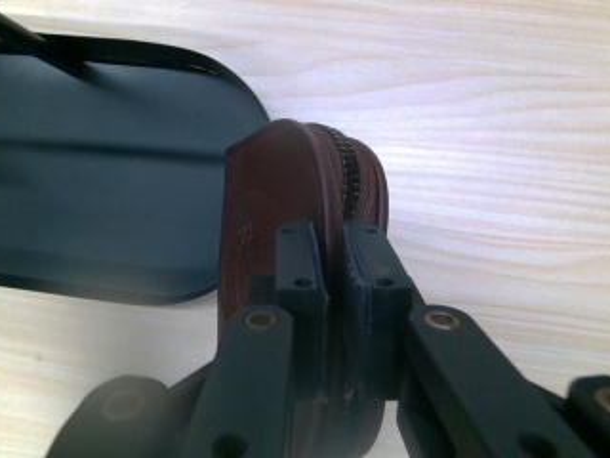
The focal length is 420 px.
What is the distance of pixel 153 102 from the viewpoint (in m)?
0.26

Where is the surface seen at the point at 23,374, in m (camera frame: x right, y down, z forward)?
(-0.188, 0.097, 0.268)

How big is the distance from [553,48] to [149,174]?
0.26 meters

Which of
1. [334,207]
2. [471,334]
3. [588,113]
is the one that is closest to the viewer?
[471,334]

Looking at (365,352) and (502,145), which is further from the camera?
(502,145)

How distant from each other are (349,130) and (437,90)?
2.32 inches

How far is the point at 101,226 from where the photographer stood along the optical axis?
265 mm

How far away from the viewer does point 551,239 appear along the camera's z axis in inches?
10.12

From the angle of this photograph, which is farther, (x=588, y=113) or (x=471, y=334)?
(x=588, y=113)

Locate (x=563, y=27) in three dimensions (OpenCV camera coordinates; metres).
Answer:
(0.156, -0.122, 0.255)

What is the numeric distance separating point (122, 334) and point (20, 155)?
5.41 inches

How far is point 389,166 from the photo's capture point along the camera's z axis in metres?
0.26

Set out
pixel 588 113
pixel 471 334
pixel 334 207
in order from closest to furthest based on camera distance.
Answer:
pixel 471 334
pixel 334 207
pixel 588 113

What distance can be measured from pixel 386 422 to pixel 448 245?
4.61 inches

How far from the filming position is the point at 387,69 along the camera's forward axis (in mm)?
260

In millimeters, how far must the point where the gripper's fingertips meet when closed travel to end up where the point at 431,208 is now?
165

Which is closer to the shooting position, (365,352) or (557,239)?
(365,352)

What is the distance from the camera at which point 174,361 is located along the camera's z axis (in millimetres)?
264

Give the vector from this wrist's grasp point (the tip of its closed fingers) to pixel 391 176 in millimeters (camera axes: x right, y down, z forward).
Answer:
(49, -39, 147)

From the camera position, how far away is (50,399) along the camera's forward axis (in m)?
0.27

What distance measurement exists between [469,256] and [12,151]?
11.97 inches

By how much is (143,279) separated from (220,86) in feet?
0.43

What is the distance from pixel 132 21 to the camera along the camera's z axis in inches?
10.44

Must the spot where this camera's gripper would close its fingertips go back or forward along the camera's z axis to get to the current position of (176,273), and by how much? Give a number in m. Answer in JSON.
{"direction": "forward", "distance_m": 0.150}

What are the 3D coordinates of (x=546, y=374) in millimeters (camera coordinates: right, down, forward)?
(147, 89, 257)

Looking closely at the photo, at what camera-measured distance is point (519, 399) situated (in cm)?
5.4

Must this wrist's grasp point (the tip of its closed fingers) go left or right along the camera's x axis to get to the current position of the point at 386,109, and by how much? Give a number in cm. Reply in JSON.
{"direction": "right", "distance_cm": 4.6}
